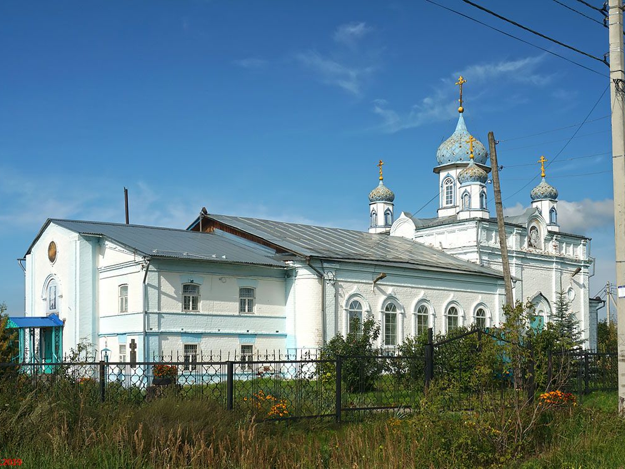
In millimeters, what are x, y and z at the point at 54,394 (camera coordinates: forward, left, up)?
(11353, 3858, -2400)

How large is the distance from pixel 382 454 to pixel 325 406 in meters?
4.07

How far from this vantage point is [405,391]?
53.4ft

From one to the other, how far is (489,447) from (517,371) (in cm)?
242

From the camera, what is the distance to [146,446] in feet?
30.6

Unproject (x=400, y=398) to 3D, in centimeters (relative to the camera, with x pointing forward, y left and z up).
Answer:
(1537, -179, -335)

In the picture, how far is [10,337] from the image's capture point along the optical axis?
26.6 metres

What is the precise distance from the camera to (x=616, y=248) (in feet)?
42.1

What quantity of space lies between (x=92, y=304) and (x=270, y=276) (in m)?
6.52

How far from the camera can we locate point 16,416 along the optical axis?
375 inches

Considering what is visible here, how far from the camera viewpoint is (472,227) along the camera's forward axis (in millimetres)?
37002

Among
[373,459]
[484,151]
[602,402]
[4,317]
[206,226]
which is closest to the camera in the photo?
[373,459]

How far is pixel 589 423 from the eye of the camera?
11223 mm

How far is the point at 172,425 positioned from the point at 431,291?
2241 centimetres

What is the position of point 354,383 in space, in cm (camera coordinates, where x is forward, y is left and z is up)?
(1814, -102, -357)

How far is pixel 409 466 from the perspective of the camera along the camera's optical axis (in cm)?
907

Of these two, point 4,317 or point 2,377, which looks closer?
point 2,377

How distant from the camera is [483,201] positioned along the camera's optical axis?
128 feet

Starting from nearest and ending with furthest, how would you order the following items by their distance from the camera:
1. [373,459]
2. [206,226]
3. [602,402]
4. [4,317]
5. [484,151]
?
[373,459], [602,402], [4,317], [206,226], [484,151]

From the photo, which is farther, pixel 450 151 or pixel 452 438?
pixel 450 151

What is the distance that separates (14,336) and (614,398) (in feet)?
65.6

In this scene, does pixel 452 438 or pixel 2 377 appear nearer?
pixel 452 438

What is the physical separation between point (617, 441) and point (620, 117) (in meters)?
5.63
